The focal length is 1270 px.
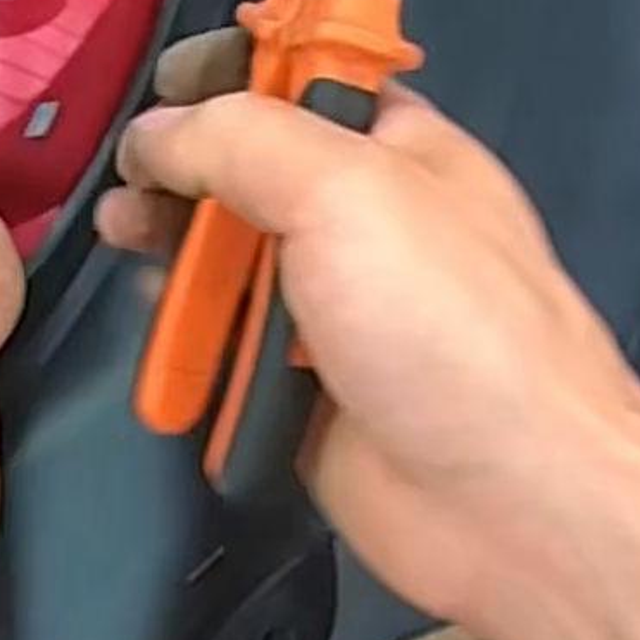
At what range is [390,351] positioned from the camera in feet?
0.76

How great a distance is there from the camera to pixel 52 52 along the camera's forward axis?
1.338ft

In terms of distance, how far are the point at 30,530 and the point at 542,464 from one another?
0.29 meters

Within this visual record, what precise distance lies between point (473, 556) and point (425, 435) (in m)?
0.03

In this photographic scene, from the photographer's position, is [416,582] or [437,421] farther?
[416,582]

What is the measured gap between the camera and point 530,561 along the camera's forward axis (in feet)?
0.79

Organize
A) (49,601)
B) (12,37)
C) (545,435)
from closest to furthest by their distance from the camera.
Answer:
(545,435)
(12,37)
(49,601)

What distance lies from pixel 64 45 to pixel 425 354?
0.744 feet

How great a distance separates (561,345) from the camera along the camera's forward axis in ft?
0.78

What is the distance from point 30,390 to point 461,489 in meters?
0.27

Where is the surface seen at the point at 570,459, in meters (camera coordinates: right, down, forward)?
(0.045, 0.025, 0.232)

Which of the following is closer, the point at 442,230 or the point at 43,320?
the point at 442,230

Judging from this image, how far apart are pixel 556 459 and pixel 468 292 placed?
0.111 ft

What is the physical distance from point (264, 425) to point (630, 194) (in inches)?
8.10

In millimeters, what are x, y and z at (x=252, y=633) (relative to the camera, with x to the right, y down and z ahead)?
(-22, 101, 415)

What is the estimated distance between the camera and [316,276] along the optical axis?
236 millimetres

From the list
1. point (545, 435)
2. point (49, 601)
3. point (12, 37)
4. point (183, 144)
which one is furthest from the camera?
point (49, 601)

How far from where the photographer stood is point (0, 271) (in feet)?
1.06

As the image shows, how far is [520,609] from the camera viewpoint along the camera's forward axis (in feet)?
0.81

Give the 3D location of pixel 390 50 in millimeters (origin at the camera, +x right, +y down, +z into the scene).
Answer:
(15, -56, 265)

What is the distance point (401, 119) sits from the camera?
269 millimetres

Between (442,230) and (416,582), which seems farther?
(416,582)

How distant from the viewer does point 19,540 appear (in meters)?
0.47
